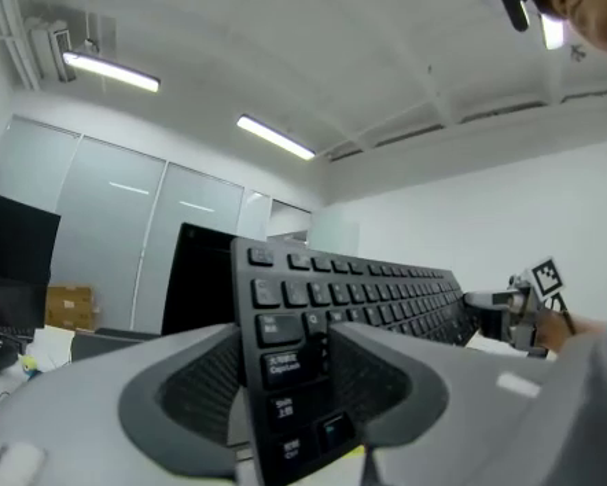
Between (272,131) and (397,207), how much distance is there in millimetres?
2048

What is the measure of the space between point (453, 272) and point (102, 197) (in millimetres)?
4206

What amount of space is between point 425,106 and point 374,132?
94.5 centimetres

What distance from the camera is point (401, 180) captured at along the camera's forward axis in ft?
9.643

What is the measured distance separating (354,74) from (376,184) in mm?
1696

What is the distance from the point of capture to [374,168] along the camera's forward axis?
3.329 metres

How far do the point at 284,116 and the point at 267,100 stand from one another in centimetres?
41.3

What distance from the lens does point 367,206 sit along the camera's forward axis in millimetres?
3297

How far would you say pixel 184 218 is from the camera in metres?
2.340

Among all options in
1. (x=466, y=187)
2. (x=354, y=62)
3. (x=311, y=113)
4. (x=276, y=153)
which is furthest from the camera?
(x=276, y=153)

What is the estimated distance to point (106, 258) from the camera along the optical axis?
172.3cm

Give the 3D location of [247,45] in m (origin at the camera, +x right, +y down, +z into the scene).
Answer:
(-0.587, -2.282, 1.733)

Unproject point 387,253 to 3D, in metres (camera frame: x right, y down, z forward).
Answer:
(1.213, 0.157, 2.913)

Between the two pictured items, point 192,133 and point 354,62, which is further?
point 192,133

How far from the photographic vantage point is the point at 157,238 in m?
2.114

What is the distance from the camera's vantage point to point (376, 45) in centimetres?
164.5

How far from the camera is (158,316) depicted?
2087mm

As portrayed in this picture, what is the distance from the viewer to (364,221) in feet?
10.793

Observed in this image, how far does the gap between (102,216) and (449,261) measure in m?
4.106

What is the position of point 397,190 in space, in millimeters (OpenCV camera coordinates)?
(1430, -776, 2960)

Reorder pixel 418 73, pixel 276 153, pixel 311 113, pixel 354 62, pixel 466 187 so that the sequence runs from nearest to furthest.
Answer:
pixel 418 73 → pixel 354 62 → pixel 466 187 → pixel 311 113 → pixel 276 153

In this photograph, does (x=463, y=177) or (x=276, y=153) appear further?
(x=276, y=153)
